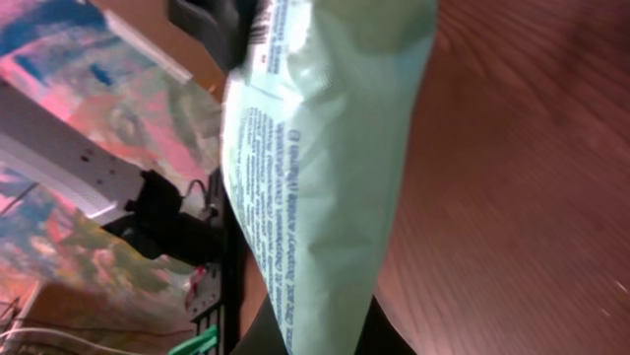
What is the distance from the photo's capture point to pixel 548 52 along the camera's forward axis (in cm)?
29.2

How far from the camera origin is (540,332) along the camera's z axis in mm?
195

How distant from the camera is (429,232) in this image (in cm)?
28.0

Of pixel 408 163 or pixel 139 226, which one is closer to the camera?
pixel 408 163

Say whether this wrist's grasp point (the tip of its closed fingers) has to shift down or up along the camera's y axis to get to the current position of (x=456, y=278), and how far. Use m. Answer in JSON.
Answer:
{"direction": "down", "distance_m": 0.044}

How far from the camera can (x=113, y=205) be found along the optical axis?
1.141 feet

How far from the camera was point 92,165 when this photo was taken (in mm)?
339

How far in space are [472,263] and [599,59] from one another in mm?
197

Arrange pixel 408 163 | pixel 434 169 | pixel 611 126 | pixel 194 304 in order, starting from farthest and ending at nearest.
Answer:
pixel 194 304 > pixel 408 163 > pixel 434 169 > pixel 611 126

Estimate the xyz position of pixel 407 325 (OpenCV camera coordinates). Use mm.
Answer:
(75, 119, 252)

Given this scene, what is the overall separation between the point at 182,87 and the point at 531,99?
860mm

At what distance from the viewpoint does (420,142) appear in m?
0.340

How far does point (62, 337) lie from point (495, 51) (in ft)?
5.537

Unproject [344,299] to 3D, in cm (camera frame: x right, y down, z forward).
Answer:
(0.6, 2.4, 6.2)

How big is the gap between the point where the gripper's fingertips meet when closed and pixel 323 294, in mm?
36

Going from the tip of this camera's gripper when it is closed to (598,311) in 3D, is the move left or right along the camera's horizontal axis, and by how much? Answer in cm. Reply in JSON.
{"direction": "right", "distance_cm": 16.7}

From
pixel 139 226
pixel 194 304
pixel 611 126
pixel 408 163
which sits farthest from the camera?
pixel 194 304

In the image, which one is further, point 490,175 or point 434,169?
point 434,169

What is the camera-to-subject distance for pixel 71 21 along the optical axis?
772 millimetres

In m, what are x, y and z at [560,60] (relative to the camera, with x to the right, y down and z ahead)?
(0.220, -0.102, 0.280)

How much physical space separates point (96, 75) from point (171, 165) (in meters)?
0.324

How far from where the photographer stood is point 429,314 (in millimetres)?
245

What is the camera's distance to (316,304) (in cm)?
6.1

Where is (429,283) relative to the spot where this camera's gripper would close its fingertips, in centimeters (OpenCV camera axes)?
(9.5, 5.2, 16.2)

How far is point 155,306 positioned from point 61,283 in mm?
388

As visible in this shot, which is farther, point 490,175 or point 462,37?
point 462,37

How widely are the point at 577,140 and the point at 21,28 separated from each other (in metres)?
1.091
